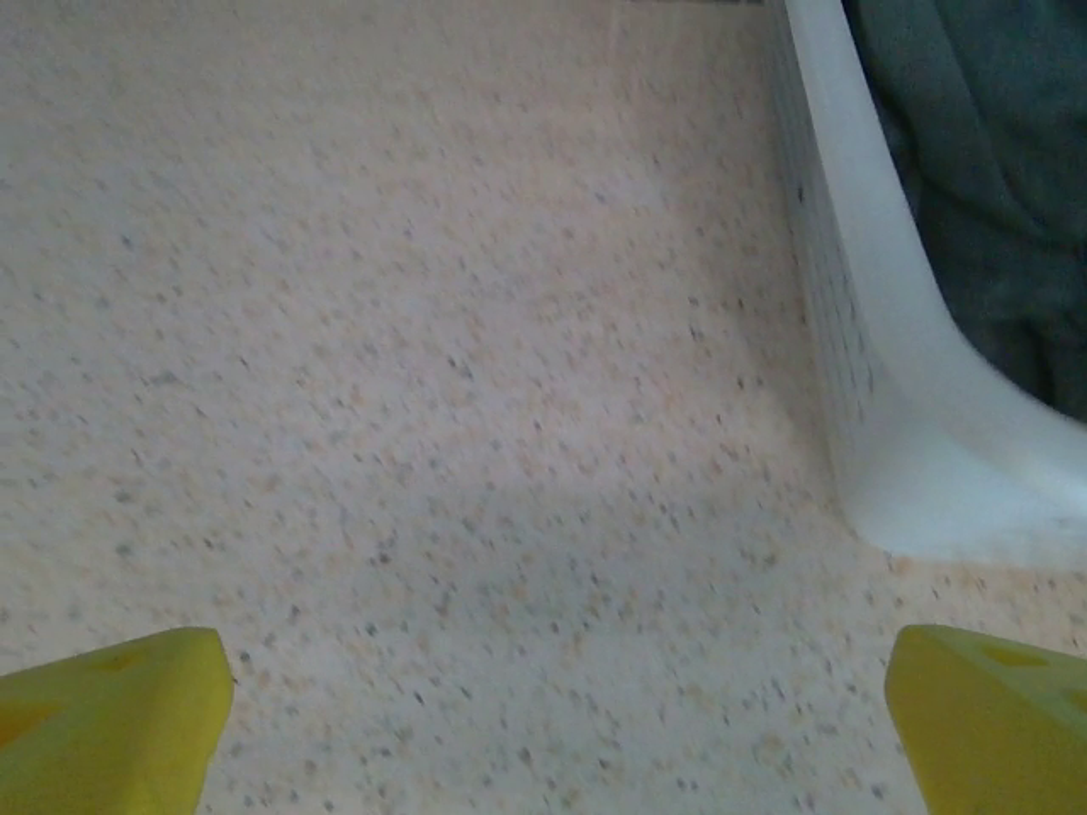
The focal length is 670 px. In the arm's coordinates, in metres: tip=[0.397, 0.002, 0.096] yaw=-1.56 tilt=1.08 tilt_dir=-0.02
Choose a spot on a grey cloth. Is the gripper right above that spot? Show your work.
Grey cloth: at (979, 80)
Going straight down, the gripper lands at: (537, 757)
Offset right in the image ≈ 0.106 m
Offset up in the image ≈ 0.137 m
Image right, in the arm's axes = (cos(yaw), sin(yaw)) = (cos(-1.56), sin(-1.56)) = (0.011, -1.000)
Image up, in the arm's axes = (-sin(yaw), cos(yaw)) = (1.000, 0.011)
Move = offset right × image right + offset up × image up = 0.106 × (0.011, -1.000) + 0.137 × (1.000, 0.011) = (0.138, -0.104) m
Target = tip + move = (0.397, 0.002) + (0.138, -0.104) = (0.535, -0.102) m
Length of the move = √(0.138² + (-0.104)²) = 0.173 m
Lined up (within 0.02 m)? 0.173 ≥ 0.02, so no
